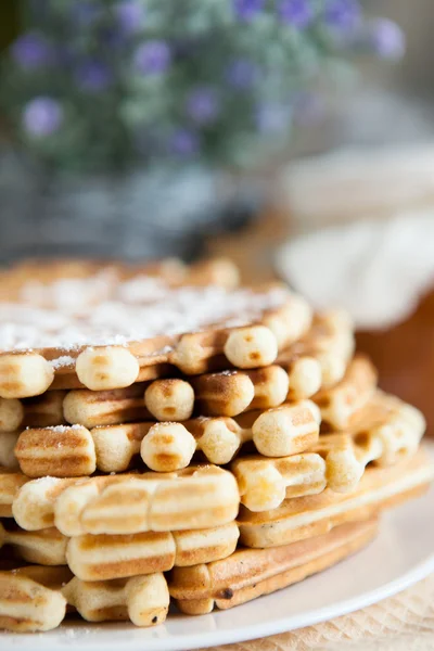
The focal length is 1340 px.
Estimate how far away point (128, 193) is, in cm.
75.6
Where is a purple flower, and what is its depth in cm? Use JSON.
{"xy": [387, 39], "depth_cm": 75.1}
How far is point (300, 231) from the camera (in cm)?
71.7
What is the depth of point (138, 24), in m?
0.719
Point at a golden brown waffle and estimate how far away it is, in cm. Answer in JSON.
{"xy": [161, 442], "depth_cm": 50.0}
